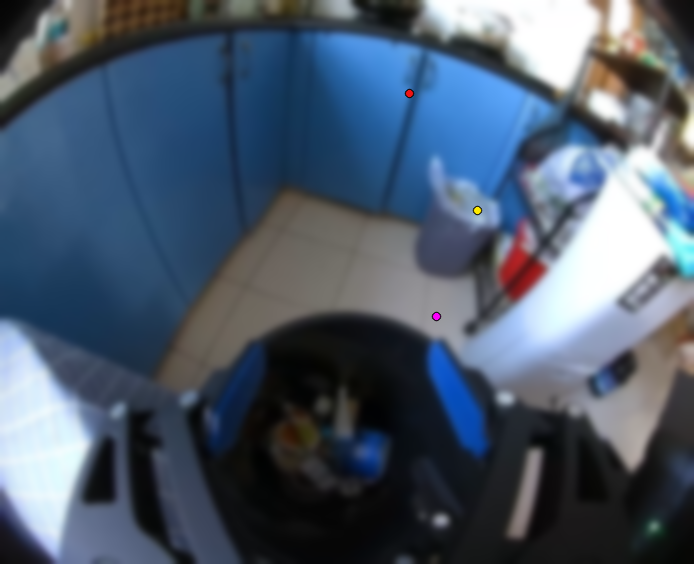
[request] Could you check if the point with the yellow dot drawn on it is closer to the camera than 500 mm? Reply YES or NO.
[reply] NO.
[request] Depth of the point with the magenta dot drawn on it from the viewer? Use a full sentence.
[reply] Measured from the camera, the point with the magenta dot drawn on it is 884 mm away.
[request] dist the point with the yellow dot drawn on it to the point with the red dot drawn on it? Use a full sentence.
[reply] The direct distance between the point with the yellow dot drawn on it and the point with the red dot drawn on it works out to 450 mm.
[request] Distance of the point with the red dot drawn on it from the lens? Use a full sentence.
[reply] The range from the camera to the point with the red dot drawn on it is 708 mm.
